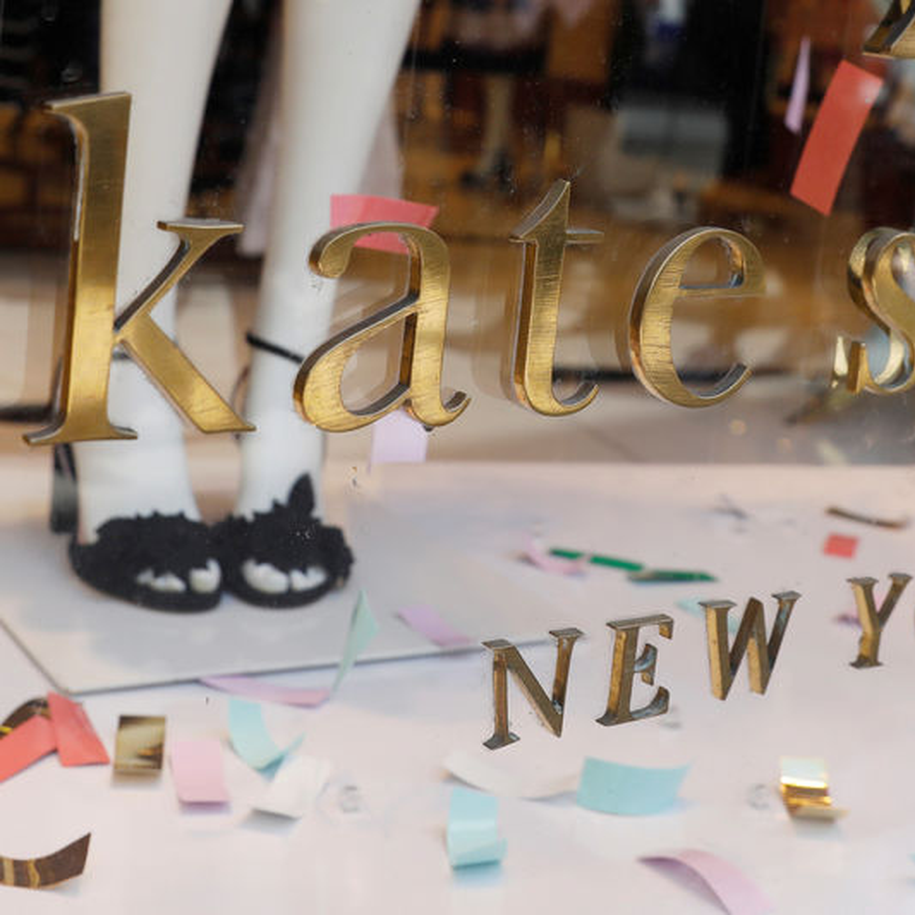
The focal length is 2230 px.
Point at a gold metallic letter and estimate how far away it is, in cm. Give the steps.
Pixel: (100, 292)
Edges: (100, 96), (134, 436)
Apparent span = sqrt((134 - 100)^2 + (436 - 96)^2) = 342 px
True span ≈ 18.0 cm
Distance from the camera = focal length * true span / apparent span = 2230 * 18.0 / 342 = 117.4 cm
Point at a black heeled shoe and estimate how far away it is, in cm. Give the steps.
Pixel: (134, 550)
Edges: (52, 498), (218, 601)
Apparent span = sqrt((218 - 52)^2 + (601 - 498)^2) = 195 px
True span ≈ 11.4 cm
Distance from the camera = focal length * true span / apparent span = 2230 * 11.4 / 195 = 130.4 cm
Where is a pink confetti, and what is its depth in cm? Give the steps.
Pixel: (380, 215)
Edges: (330, 212), (431, 222)
Apparent span = sqrt((431 - 330)^2 + (222 - 212)^2) = 101 px
True span ≈ 5.7 cm
Distance from the camera = focal length * true span / apparent span = 2230 * 5.7 / 101 = 125.9 cm
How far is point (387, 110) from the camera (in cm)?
125.8
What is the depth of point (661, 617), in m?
1.42
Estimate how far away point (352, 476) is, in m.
1.30
